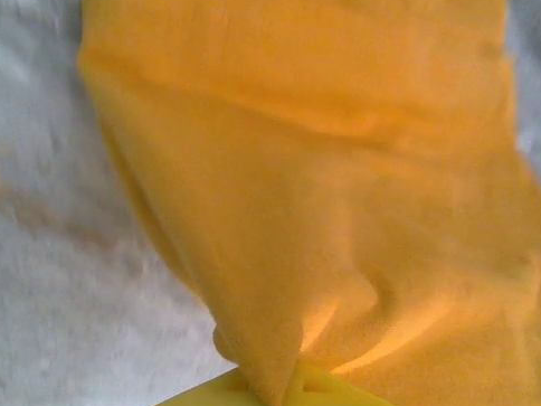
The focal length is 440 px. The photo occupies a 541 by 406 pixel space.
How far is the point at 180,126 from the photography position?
0.616ft

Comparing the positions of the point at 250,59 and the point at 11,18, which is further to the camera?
the point at 250,59

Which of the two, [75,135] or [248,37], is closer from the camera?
[75,135]

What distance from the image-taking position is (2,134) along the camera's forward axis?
15.4cm

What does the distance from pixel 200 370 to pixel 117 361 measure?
37 mm

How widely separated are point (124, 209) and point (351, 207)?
0.366 feet

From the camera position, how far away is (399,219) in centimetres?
24.3

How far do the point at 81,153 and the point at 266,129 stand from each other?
3.35 inches

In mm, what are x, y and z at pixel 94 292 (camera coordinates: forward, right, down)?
(169, -69, 35)

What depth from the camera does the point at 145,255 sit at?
7.06 inches

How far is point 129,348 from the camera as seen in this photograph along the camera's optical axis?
175 millimetres

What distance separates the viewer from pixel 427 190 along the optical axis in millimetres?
263

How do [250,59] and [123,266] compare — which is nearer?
[123,266]

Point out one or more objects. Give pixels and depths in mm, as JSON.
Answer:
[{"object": "cloth", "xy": [352, 204], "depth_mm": 226}]

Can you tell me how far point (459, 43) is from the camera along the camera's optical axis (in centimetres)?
28.5

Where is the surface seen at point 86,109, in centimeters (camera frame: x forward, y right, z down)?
(16.9, -7.1, -3.6)

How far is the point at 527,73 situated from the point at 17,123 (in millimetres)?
338

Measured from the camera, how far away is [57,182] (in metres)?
0.163
